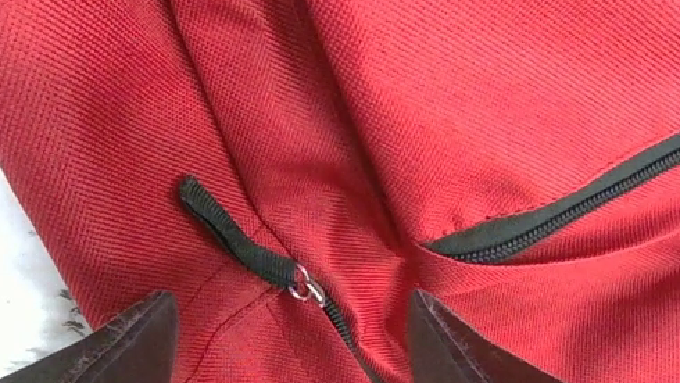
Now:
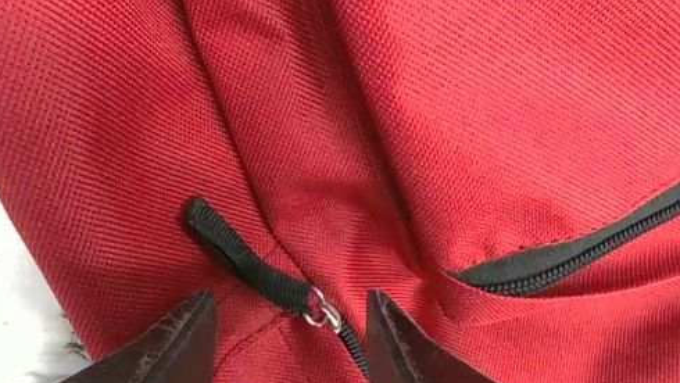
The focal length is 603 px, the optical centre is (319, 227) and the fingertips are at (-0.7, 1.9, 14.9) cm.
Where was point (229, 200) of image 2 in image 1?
[215, 179]
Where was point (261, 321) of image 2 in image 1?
[249, 297]
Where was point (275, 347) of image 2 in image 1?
[263, 322]
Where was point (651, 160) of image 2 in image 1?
[606, 134]
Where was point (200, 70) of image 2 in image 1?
[184, 58]
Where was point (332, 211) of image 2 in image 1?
[311, 190]
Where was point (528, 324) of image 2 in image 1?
[499, 292]
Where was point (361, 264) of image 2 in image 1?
[342, 242]
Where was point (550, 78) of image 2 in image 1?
[505, 57]
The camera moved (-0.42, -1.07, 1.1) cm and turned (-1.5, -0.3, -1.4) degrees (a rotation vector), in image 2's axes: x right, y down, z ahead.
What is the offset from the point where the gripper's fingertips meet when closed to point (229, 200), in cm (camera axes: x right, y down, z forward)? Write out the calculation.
Match in image 1: (215, 179)
Lens distortion: small
Corrected for the turn = (215, 179) rotated by (1.5, 0.3, 1.4) degrees = (219, 161)
Parallax in y = 161 - 200 = -39 px
Pixels from centre = 161 - 227 = -66 px
Depth = (focal length × move down - pixels from centre × move ahead) / parallax = (603 × (-1.07) - (-66) × 1.1) / (-39) = (-645.21 - (-72.6)) / (-39) = -572.61 / (-39) = 14.7 cm
Right of the camera = (x - centre x) × depth / focal length = (229 - 319) × 14.7 / 603 = -2.2 cm
Down from the camera = (y - centre y) × depth / focal length = (200 - 227) × 14.7 / 603 = -0.7 cm
From the fingertips = (right, down, depth) - fingertips = (-2.2, -0.7, 14.7) - (-0.7, 1.9, 14.9) = (-1.5, -2.6, -0.2) cm
Between the fingers? no
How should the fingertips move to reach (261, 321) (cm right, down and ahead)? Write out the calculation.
Match in image 1: (249, 297)
Lens distortion: small
Corrected for the turn = (249, 297) rotated by (1.5, 0.3, 1.4) degrees = (251, 279)
Parallax in y = 279 - 321 = -42 px
Pixels from centre = 279 - 227 = 52 px
Depth = (focal length × move down - pixels from centre × move ahead) / parallax = (603 × (-1.07) - 52 × 1.1) / (-42) = (-645.21 - 57.2) / (-42) = -702.41 / (-42) = 16.7 cm
Right of the camera = (x - centre x) × depth / focal length = (261 - 319) × 16.7 / 603 = -1.6 cm
Down from the camera = (y - centre y) × depth / focal length = (321 - 227) × 16.7 / 603 = 2.6 cm
From the fingertips = (right, down, depth) - fingertips = (-1.6, 2.6, 16.7) - (-0.7, 1.9, 14.9) = (-0.9, 0.7, 1.8) cm
Between the fingers? no
